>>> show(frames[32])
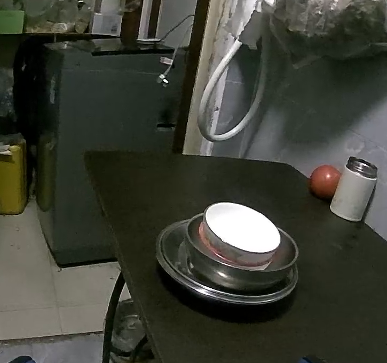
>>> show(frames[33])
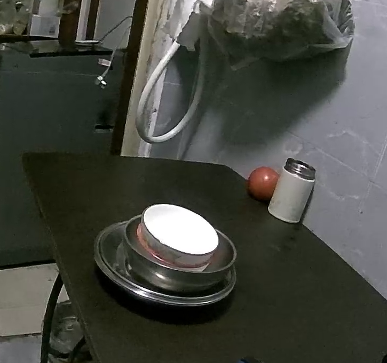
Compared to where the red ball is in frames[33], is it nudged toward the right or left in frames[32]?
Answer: right
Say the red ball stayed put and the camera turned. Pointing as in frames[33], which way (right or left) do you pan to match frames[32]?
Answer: left
